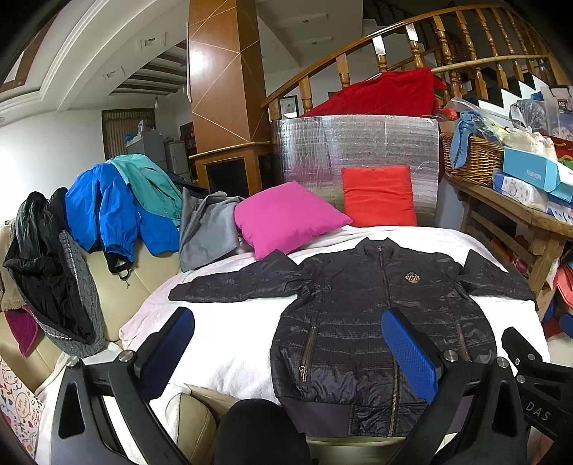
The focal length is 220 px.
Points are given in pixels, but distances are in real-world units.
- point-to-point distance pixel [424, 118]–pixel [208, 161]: 128.7 cm
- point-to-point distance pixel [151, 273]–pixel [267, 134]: 106.3 cm
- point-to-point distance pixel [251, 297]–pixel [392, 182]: 97.1 cm
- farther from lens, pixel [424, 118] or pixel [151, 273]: Pixel [424, 118]
